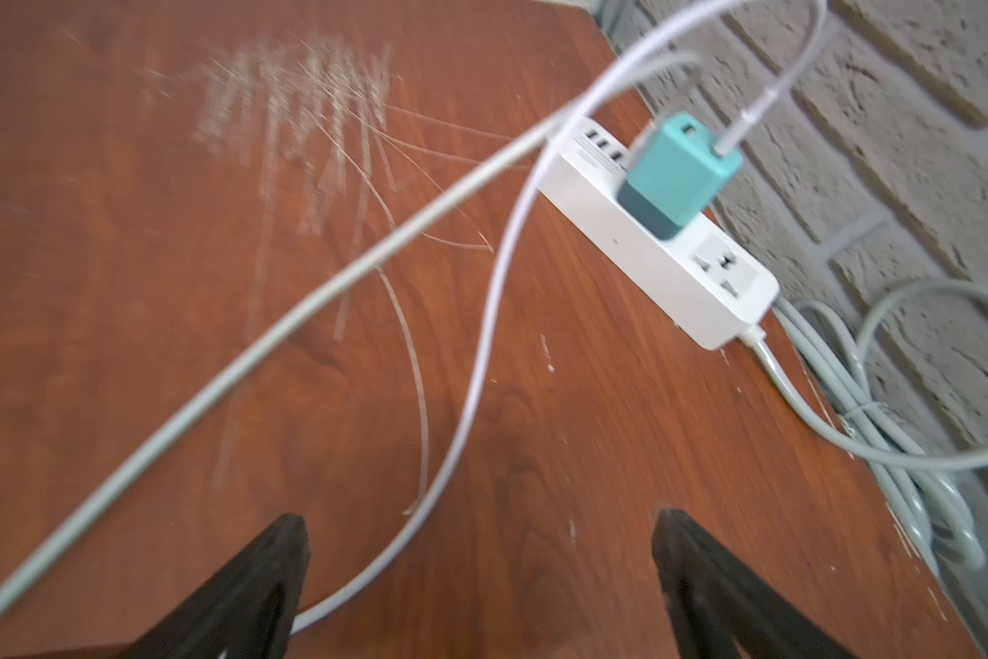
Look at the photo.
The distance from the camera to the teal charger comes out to 194 millimetres.
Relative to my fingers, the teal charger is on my right.
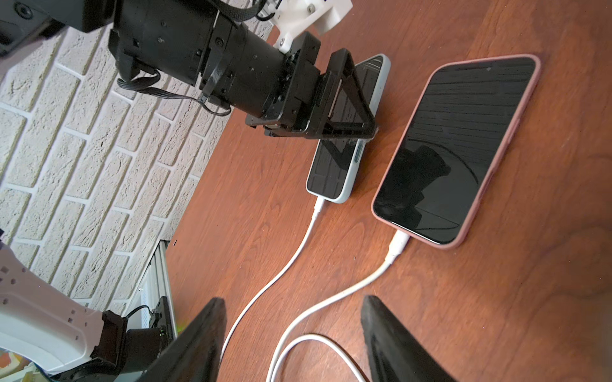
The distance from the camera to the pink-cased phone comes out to 171 millimetres.
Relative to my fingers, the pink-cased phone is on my right.
